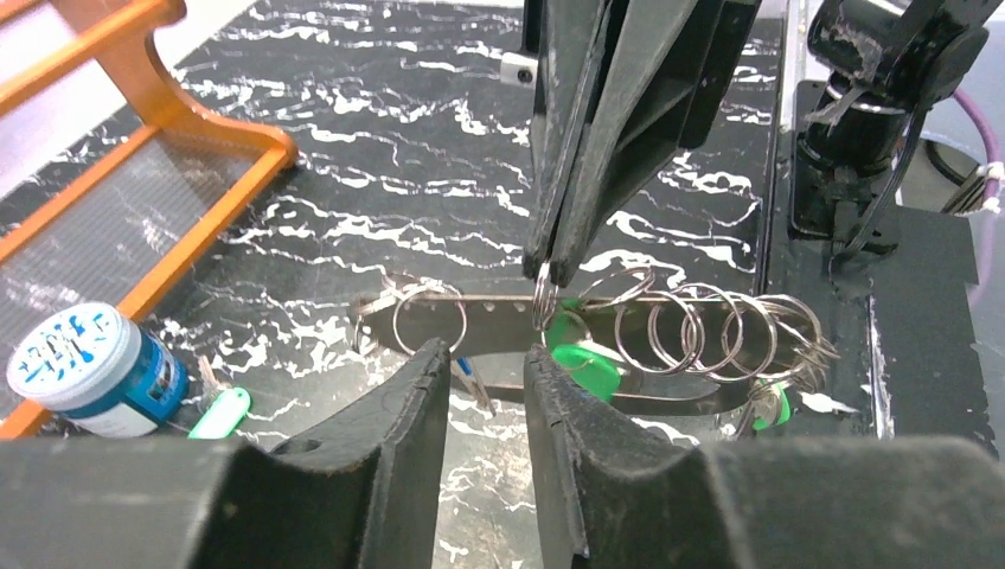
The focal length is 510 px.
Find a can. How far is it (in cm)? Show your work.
Pixel: (93, 368)
Edges: (74, 422), (127, 319)
Size in the image = sqrt((127 - 74)^2 + (422 - 319)^2) = 116 px
Real size ≈ 6.5 cm
Distance from the camera = focal length * real size / size in the image = 510 * 6.5 / 116 = 28.6 cm
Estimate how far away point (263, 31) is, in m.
0.679
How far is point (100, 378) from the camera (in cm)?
28.9
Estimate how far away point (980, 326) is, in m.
0.315
